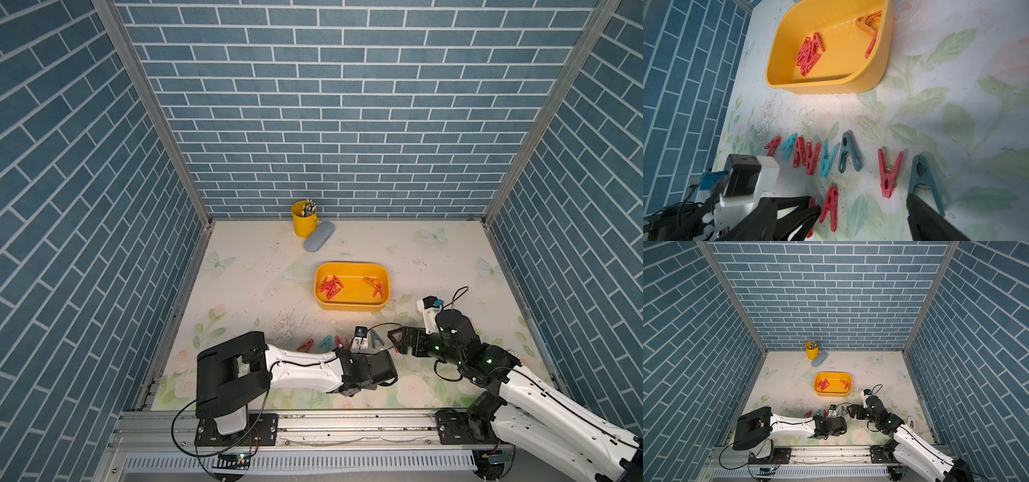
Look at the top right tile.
For the next grasp on the dark teal clothespin at (923, 179), shift left or shift right? Tell me briefly.
Hmm, right.

Going 0.85 inches along the direction the fingers point: short of the dark teal clothespin at (923, 179) still? True or false?
True.

In the left-right direction, how far is the yellow-orange storage box at (831, 85) from the fingers (inches)? Tell me briefly.
Looks like 0.4 inches to the left.

Along the approach vector, what's the offset from the TCP to the yellow-orange storage box at (831, 85) (inches)? Tell me briefly.
Around 4.9 inches to go.

